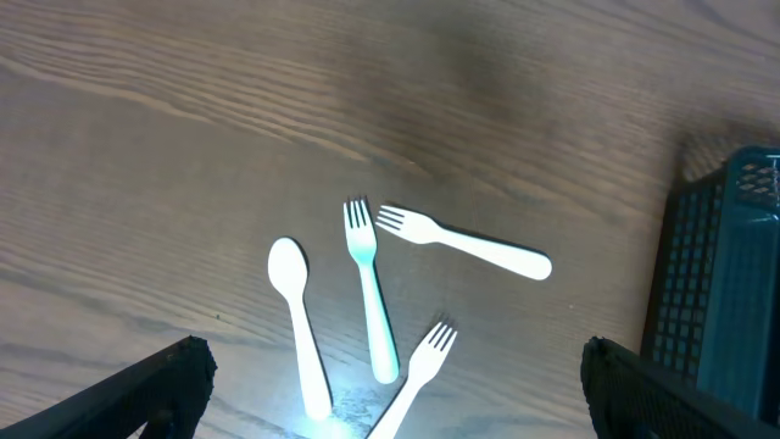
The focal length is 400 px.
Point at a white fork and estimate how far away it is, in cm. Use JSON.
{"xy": [402, 221], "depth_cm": 36.1}
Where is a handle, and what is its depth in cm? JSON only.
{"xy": [385, 366], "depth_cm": 34.2}
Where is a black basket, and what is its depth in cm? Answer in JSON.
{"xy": [711, 339], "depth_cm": 26.6}
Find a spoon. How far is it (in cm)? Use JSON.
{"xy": [288, 273], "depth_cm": 35.5}
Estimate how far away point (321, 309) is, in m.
0.353
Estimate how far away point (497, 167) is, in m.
0.369
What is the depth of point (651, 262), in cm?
35.6
